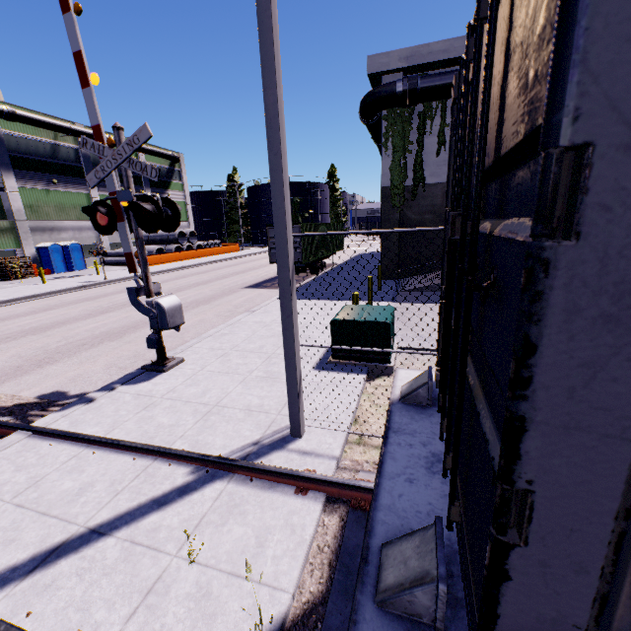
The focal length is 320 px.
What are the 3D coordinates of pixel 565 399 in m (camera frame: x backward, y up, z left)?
(-0.64, -0.17, -0.50)

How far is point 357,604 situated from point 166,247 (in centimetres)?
4368

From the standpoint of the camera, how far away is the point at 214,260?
3538 cm

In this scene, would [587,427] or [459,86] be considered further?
[459,86]

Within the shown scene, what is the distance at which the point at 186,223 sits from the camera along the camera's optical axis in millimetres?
50500

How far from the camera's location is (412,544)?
1.46m

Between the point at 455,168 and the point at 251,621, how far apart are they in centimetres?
380

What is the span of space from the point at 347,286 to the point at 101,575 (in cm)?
1454

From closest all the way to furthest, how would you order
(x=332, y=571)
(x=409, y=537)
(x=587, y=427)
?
(x=587, y=427) → (x=409, y=537) → (x=332, y=571)

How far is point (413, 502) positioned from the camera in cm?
185

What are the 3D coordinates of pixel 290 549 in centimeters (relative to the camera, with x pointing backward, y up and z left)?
(-313, -232, 25)

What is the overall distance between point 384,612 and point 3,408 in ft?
27.4

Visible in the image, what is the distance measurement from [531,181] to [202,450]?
4964 millimetres

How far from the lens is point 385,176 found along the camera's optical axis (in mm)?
16375

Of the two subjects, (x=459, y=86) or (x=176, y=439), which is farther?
(x=176, y=439)

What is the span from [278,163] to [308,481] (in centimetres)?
387

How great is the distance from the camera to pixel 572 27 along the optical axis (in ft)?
1.61

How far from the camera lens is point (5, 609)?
2.74 m

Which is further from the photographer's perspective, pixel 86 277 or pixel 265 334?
pixel 86 277

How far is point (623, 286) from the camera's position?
21.9 inches

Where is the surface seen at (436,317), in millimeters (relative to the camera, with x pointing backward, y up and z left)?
(-10500, -82, -4020)

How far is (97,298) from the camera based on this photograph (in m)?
18.1

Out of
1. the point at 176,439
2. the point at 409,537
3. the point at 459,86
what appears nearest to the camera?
the point at 409,537
